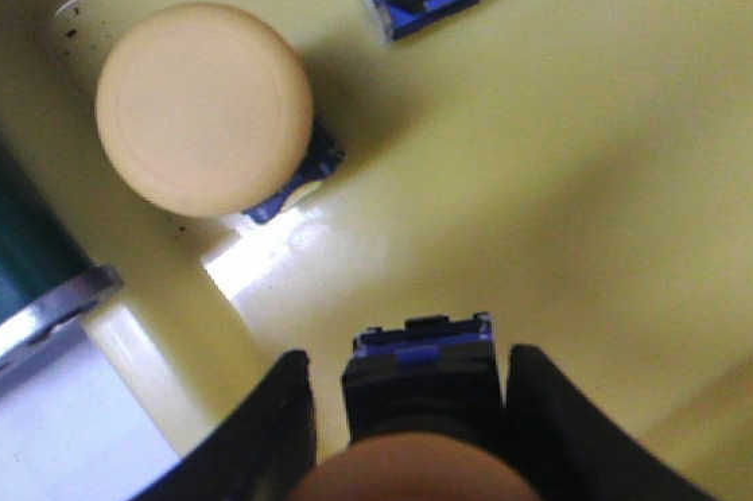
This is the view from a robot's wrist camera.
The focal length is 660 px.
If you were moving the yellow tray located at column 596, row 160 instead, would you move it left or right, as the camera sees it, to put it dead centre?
Left
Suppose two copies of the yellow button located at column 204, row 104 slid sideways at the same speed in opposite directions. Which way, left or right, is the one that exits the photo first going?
Left
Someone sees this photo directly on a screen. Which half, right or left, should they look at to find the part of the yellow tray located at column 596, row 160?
Right
